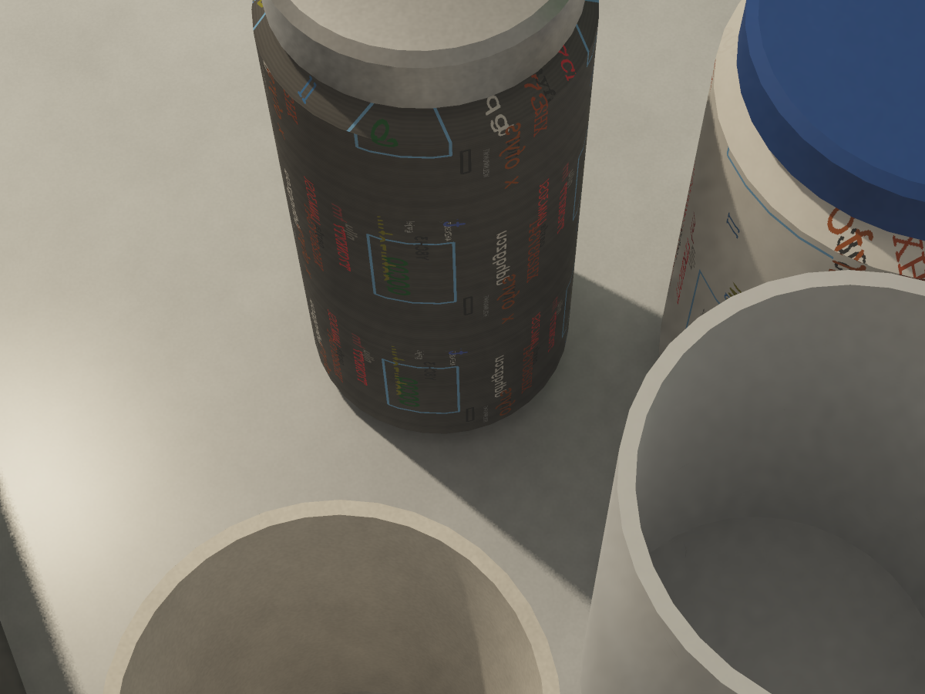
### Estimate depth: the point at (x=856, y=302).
0.281 m

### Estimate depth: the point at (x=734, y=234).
0.304 m

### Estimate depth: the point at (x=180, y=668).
0.300 m

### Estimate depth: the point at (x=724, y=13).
0.447 m

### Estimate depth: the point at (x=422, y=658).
0.332 m

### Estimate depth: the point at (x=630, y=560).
0.254 m

